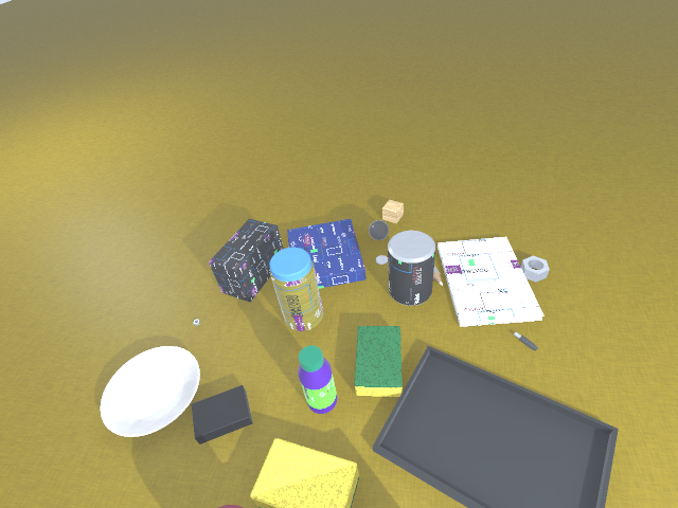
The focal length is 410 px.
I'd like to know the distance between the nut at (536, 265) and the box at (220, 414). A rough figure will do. about 567 millimeters
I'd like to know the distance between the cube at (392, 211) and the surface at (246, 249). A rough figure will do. about 304 millimeters
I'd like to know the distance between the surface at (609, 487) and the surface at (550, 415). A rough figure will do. about 93 millimeters
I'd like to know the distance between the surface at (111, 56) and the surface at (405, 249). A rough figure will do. about 1976 millimeters
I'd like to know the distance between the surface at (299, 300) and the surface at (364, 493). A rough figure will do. about 268 millimeters
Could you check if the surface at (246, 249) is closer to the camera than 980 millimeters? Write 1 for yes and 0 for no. 1
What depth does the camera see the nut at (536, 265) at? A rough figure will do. about 721 millimeters
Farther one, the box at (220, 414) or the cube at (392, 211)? the cube
